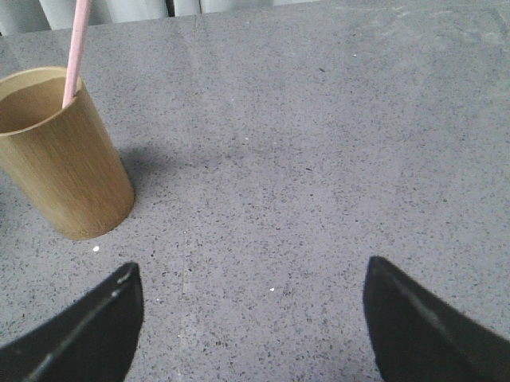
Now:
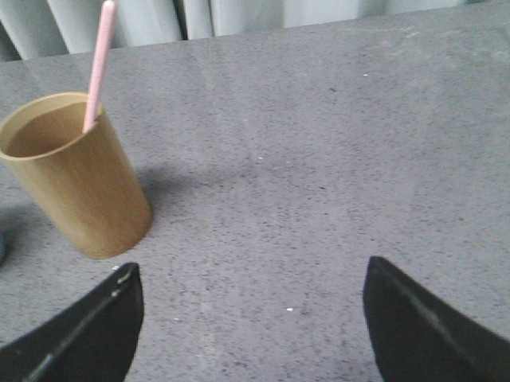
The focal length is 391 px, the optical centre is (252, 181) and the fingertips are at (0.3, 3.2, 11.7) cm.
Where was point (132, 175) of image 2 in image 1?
[114, 155]
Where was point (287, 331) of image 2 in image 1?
[269, 311]
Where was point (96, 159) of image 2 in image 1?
[75, 137]
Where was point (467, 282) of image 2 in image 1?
[448, 262]
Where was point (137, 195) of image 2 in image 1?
[119, 175]
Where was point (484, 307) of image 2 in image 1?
[464, 287]
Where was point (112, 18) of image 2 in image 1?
out of view
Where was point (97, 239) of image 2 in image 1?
[77, 219]
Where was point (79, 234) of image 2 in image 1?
[58, 214]
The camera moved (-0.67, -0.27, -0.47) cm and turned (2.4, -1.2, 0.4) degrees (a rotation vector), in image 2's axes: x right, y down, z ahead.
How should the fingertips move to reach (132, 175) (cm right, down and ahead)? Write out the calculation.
Match in image 1: (114, 155)
Lens distortion: small
Corrected for the turn = (114, 155) rotated by (-2.4, 1.2, -0.4) degrees = (123, 172)
Shift in x = 123 - 132 = -9 px, too small to triangulate
Depth ≈ 34.1 cm
Right of the camera = (x - centre x) · depth / focal length = (132 - 252) · 34.1 / 391 = -10.5 cm
Down from the camera = (y - centre y) · depth / focal length = (175 - 181) · 34.1 / 391 = -0.5 cm
From the fingertips = (right, down, depth) - fingertips = (-10.5, -0.5, 34.1) - (0.3, 3.2, 11.7) = (-10.8, -3.7, 22.4) cm
Would closing now pinch that exact spot? no
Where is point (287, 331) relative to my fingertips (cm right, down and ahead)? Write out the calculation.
Match in image 1: (269, 311)
Lens distortion: small
Corrected for the turn = (269, 311) rotated by (-2.4, 1.2, -0.4) degrees = (279, 329)
Shift in x = 279 - 287 = -8 px, too small to triangulate
Depth ≈ 29.9 cm
Right of the camera = (x - centre x) · depth / focal length = (287 - 252) · 29.9 / 391 = 2.7 cm
Down from the camera = (y - centre y) · depth / focal length = (331 - 181) · 29.9 / 391 = 11.5 cm
From the fingertips = (right, down, depth) - fingertips = (2.7, 11.5, 29.9) - (0.3, 3.2, 11.7) = (2.4, 8.3, 18.2) cm
Would closing now pinch that exact spot? no
